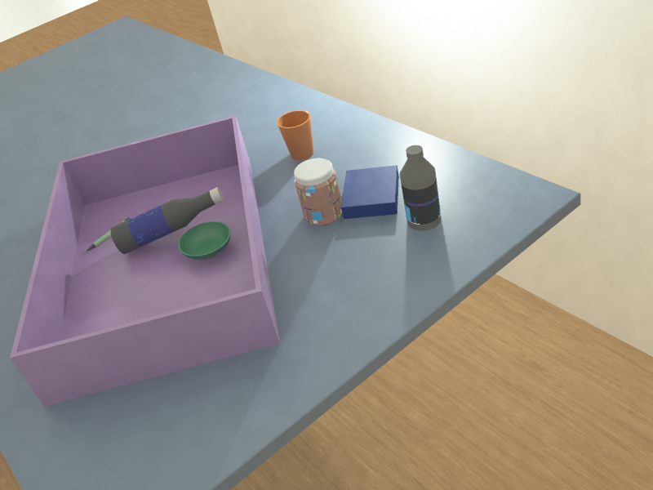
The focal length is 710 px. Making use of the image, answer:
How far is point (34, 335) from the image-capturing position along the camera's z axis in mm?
1182

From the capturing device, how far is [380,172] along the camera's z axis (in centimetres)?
144.5

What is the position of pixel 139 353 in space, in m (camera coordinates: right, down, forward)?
(-0.297, 0.172, 1.132)

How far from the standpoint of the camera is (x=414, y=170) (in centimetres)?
125.3

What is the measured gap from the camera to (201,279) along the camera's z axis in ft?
4.385

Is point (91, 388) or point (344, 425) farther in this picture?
point (344, 425)

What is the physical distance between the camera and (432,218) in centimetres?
130.9

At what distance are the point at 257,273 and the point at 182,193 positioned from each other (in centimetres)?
52.5

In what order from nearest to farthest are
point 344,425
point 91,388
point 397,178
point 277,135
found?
point 91,388 → point 397,178 → point 277,135 → point 344,425

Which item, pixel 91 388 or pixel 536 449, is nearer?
pixel 91 388

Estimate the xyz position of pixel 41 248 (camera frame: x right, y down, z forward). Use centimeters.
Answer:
(-52.6, 0.7, 131.1)

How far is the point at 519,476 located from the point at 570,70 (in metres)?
0.970

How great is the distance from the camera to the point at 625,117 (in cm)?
157.5

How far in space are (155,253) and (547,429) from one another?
1084 mm

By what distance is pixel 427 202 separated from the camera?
1.284 m

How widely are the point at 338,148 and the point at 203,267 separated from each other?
1.458 feet

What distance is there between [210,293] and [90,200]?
0.499m

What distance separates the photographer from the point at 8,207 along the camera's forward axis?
169.6 cm

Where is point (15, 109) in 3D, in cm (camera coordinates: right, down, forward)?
(-94.0, -41.1, 215.1)

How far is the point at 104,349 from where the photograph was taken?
111.4 cm

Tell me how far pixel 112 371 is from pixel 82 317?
0.216 meters

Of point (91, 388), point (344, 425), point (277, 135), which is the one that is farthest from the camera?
point (344, 425)

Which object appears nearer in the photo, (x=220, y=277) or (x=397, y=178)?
(x=220, y=277)
